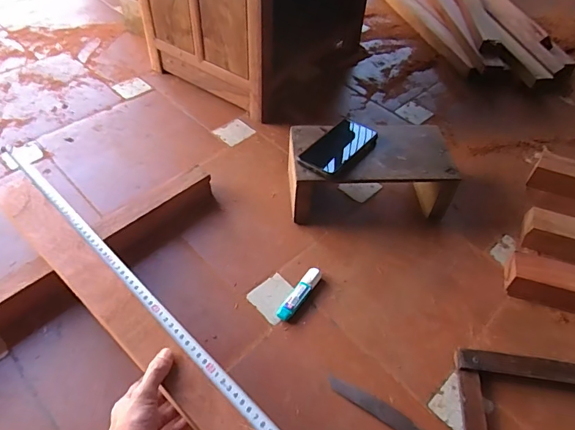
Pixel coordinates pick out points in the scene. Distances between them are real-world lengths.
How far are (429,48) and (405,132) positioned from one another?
0.57 m

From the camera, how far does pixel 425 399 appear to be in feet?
2.00

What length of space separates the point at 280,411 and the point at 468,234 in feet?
1.54

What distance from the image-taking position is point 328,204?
843mm

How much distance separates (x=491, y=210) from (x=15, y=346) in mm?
847

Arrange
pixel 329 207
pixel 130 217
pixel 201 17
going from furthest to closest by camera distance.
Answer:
pixel 201 17 → pixel 329 207 → pixel 130 217

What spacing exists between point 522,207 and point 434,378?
433mm

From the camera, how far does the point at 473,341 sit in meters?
0.67

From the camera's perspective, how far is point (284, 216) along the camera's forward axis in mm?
817

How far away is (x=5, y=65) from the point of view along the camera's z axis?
3.665ft

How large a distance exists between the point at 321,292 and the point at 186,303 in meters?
0.22

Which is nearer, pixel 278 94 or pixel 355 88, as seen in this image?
pixel 278 94

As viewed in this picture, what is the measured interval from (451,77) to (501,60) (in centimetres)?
12.9

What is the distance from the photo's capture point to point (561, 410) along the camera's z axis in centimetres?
61.5

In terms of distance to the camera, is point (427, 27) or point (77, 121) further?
point (427, 27)

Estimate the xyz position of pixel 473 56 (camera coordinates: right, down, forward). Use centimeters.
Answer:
(48.6, -41.4, 112.5)

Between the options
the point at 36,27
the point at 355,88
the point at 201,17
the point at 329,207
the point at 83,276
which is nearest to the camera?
the point at 83,276

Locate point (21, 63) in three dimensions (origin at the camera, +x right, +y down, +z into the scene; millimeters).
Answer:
(-693, -395, 1125)

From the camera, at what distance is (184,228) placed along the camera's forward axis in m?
0.79

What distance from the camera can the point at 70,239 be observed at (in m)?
0.63

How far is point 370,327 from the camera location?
0.67m

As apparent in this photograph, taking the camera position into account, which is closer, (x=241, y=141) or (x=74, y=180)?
(x=74, y=180)

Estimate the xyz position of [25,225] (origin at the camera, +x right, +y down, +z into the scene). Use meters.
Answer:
(-0.397, 0.015, 0.655)
